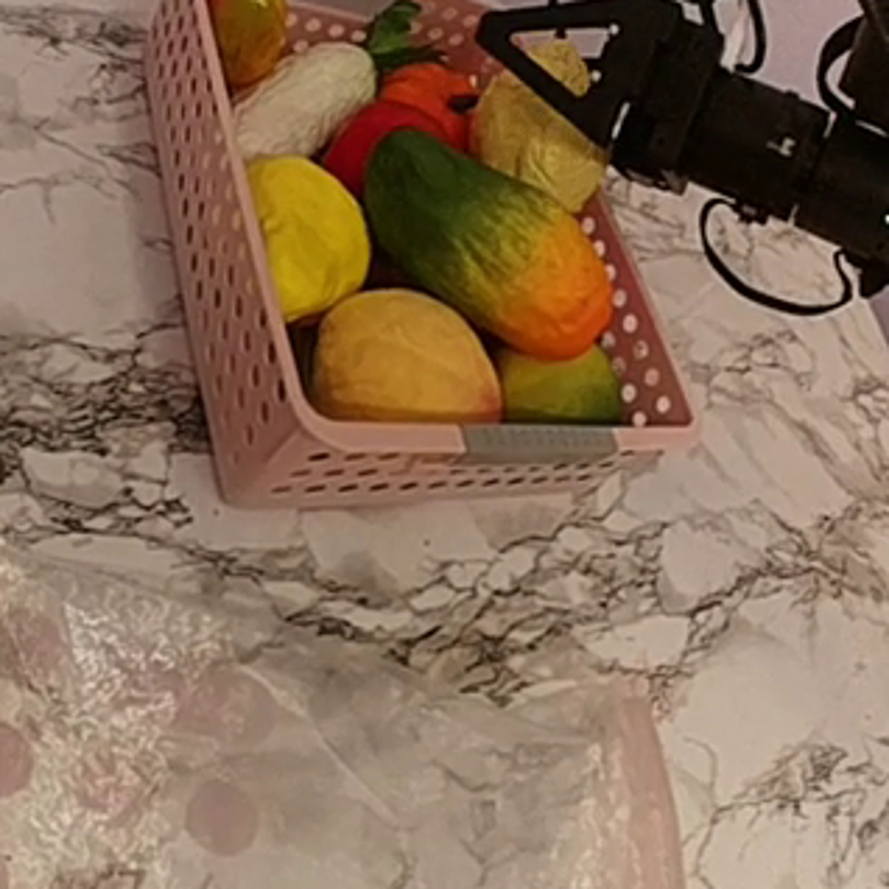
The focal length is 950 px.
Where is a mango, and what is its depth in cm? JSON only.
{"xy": [398, 356], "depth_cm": 35.3}
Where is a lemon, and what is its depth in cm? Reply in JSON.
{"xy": [311, 222], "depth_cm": 36.3}
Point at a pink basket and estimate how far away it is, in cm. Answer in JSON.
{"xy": [286, 454], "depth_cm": 31.9}
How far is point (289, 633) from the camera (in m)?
0.355
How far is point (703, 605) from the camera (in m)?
0.492
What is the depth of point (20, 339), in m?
0.348
